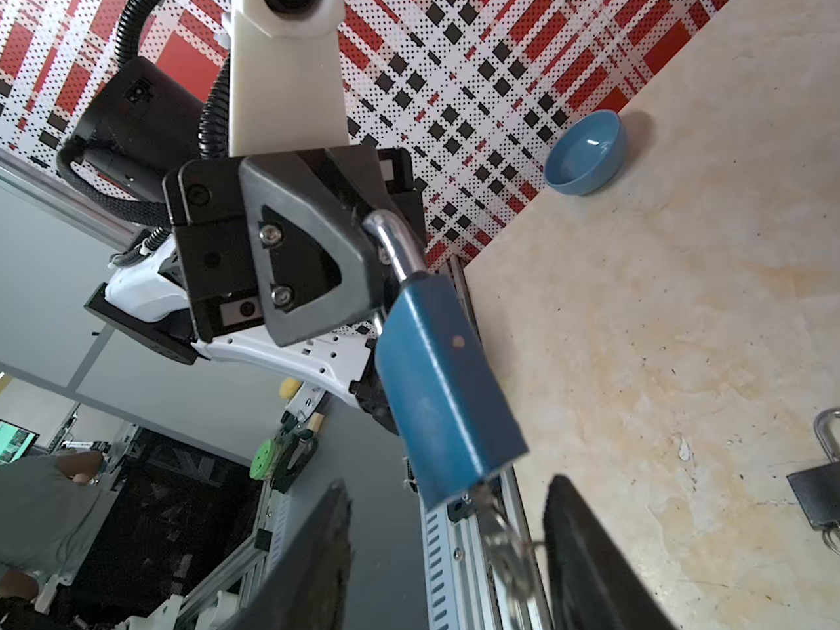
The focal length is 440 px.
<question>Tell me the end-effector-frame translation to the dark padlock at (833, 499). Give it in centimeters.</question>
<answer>right: 22.6 cm, down: 14.2 cm and forward: 10.3 cm</answer>
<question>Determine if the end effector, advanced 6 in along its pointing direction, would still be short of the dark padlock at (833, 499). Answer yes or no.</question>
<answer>no</answer>
